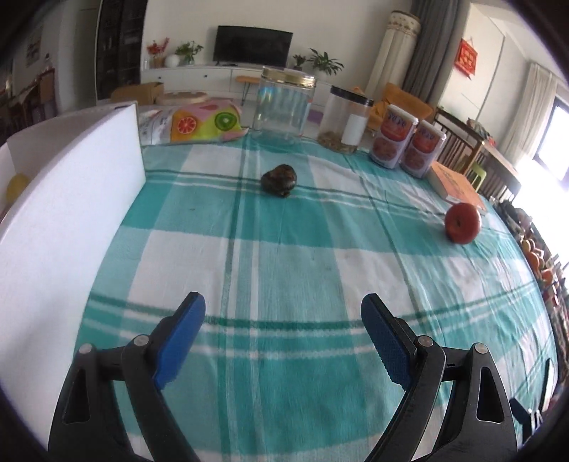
Between the small dark wrinkled fruit and the black lid @ (351, 96), the lens is nearest to the small dark wrinkled fruit.
In reality, the small dark wrinkled fruit is four centimetres wide.
For the gold lid @ (288, 78) versus the teal-and-white checked cotton tablecloth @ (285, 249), the deeper object is the gold lid.
